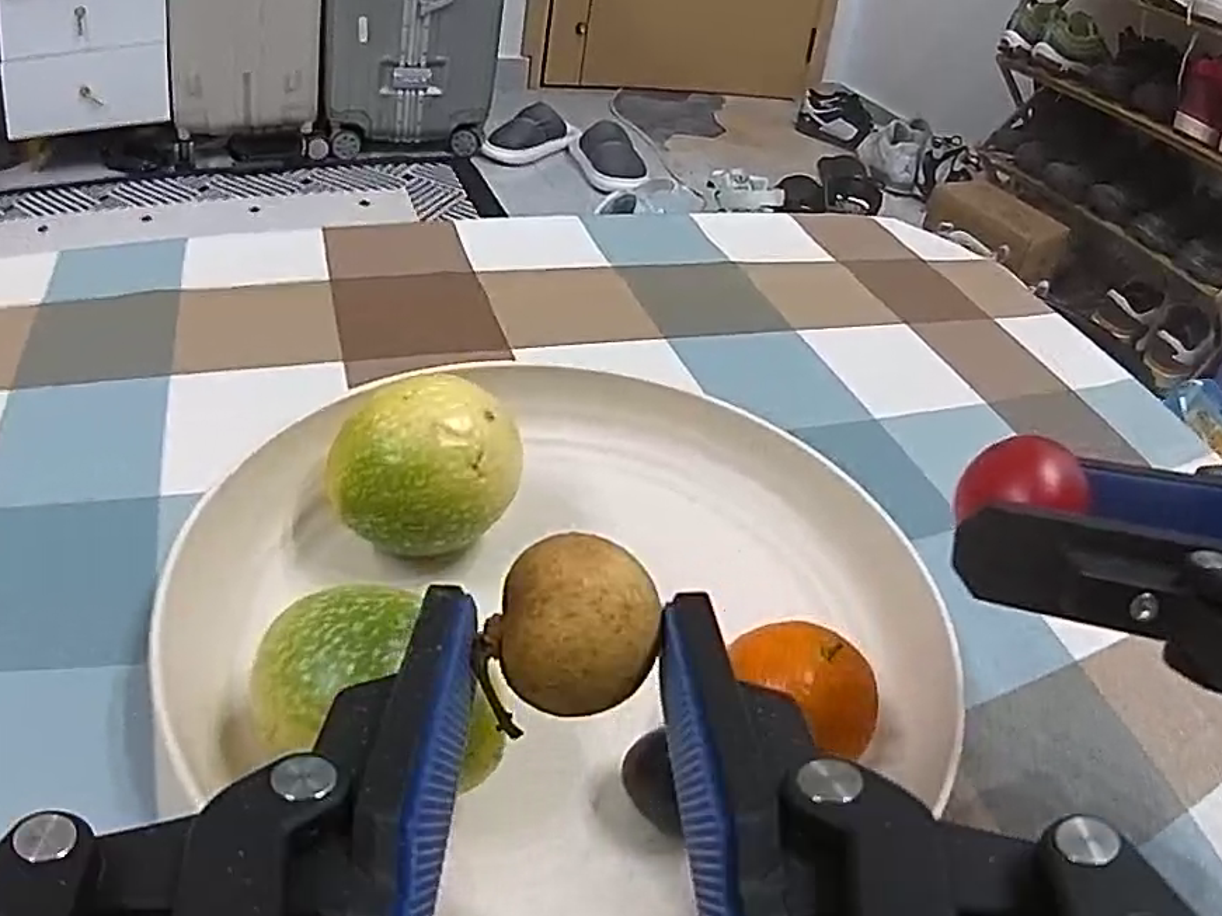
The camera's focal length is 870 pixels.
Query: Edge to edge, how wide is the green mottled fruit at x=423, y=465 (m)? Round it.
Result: 0.05
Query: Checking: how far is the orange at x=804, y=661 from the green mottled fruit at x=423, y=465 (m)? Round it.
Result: 0.12
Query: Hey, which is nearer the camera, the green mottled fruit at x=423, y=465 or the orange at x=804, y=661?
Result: orange
